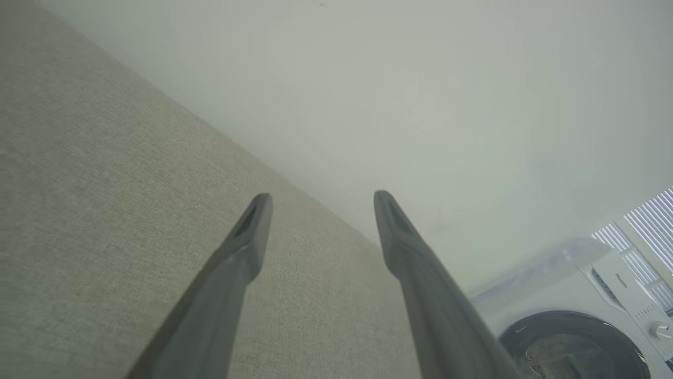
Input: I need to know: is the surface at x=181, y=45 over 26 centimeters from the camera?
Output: yes
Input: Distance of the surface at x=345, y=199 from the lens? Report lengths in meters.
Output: Roughly 0.736 meters from the viewpoint.
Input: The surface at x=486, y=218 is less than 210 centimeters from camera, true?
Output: yes
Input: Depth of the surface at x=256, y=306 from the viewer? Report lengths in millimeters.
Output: Approximately 238 millimeters.
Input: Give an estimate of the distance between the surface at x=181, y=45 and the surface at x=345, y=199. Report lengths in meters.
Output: 0.516 meters or so.
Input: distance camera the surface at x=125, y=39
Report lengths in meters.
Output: 0.460 meters, roughly.
